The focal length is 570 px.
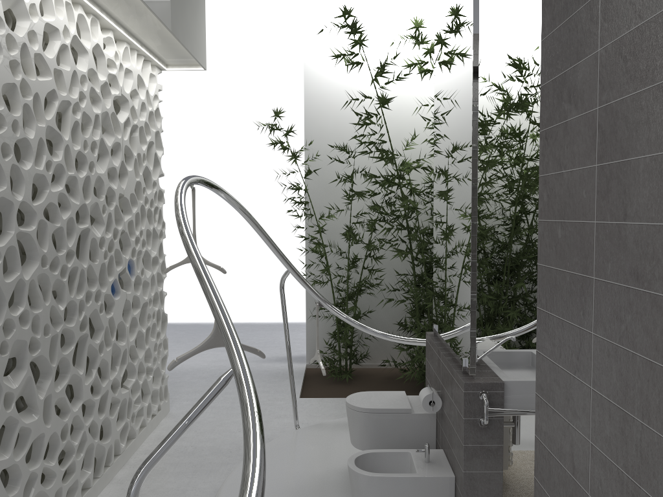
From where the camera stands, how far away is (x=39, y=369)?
310 cm

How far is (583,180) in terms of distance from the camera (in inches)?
56.0

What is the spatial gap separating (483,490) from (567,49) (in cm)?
216

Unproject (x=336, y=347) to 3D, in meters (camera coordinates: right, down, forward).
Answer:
(0.06, 1.21, 6.96)

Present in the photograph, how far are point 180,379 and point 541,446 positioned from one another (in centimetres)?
524

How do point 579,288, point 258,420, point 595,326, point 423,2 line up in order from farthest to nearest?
point 423,2 → point 258,420 → point 579,288 → point 595,326

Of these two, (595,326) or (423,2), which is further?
(423,2)

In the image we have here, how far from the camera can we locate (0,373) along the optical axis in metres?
2.66

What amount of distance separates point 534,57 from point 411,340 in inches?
158

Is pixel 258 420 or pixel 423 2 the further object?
pixel 423 2

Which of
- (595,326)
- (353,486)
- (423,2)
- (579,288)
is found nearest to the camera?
(595,326)

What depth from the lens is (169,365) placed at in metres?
2.31

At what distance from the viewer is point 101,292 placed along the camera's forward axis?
3800 mm

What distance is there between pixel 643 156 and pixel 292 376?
12.8 ft

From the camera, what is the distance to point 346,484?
3.55 meters

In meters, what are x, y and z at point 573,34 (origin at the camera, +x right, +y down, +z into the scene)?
(0.62, -0.55, 1.48)

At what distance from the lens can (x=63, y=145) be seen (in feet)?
10.8

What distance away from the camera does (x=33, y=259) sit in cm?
300

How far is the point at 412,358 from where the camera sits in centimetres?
605

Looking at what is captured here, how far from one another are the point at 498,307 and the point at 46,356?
4.83 m

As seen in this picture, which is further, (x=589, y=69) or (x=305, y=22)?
(x=305, y=22)

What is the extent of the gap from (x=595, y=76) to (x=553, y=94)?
26 centimetres

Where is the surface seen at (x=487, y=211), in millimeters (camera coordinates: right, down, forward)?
(1706, -406, 6263)
